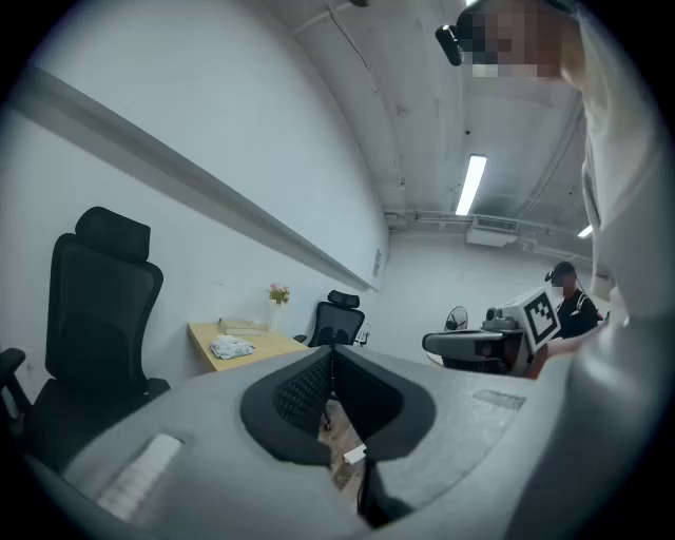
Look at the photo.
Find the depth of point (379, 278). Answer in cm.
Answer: 367.9 centimetres.
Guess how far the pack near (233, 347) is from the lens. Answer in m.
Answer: 0.571 metres.
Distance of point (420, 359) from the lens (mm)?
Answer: 3169 millimetres.
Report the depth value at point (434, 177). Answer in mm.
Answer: 2286 millimetres.
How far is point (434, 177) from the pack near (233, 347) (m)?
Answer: 3.326 metres.
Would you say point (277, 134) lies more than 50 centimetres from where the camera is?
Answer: Yes.
